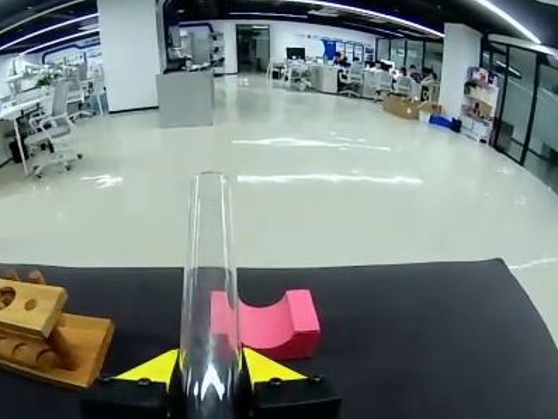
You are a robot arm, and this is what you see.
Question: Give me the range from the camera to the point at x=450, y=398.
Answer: 0.18 m

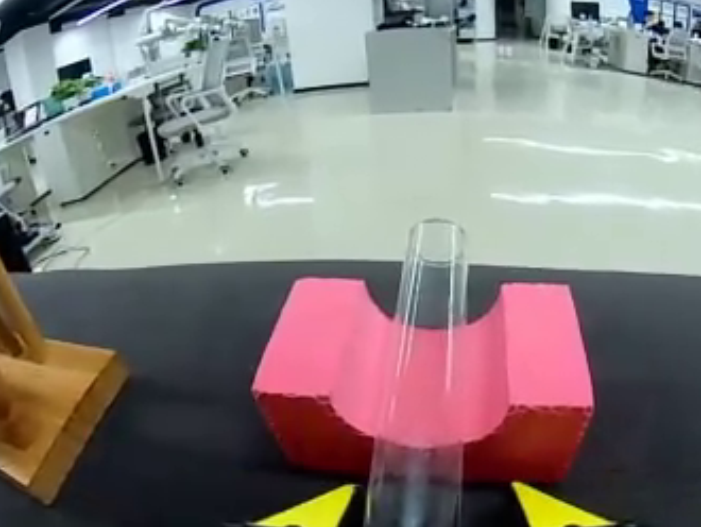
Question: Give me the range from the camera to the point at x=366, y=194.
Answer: 2.29 m

